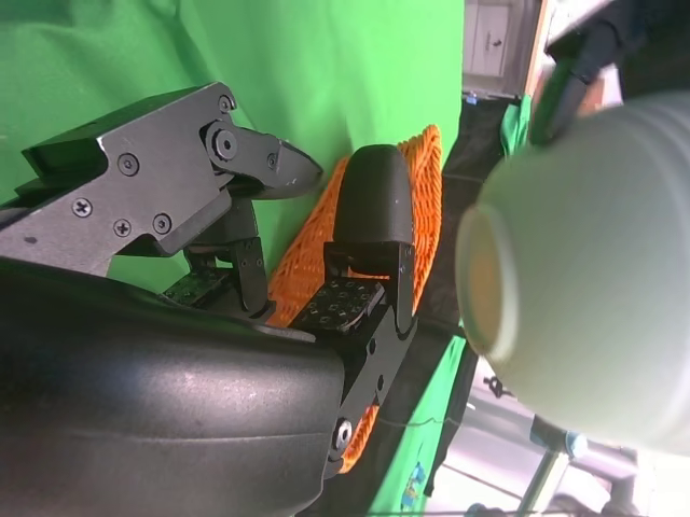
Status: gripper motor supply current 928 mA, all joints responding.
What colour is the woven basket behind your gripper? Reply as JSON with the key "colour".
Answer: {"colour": "orange"}
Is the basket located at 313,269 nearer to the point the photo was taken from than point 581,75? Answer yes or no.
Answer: no
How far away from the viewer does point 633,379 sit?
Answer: Roughly 177 mm from the viewpoint.
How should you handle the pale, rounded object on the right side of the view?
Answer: Hold it gently but securely, and avoid squeezing it hard or knocking it against anything.
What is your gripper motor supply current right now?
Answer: My gripper motor supply current is 928 mA.
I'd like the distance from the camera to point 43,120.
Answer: 159 mm or so.
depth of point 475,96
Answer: Estimated at 1331 mm.
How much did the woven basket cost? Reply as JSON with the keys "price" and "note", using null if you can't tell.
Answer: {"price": null, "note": "I can't tell the price from a photo."}
